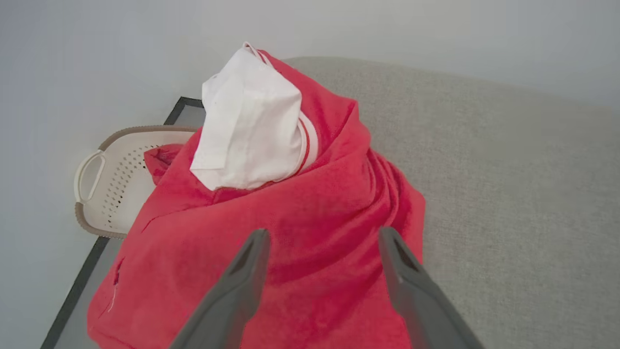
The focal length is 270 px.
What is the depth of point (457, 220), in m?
0.24
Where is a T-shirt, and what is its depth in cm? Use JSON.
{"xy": [308, 264], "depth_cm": 20.0}
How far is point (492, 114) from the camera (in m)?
0.30
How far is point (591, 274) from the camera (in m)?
0.21
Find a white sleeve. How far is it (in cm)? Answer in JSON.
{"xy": [250, 127], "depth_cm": 21.3}
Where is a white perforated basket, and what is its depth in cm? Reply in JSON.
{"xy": [119, 187], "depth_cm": 60.9}
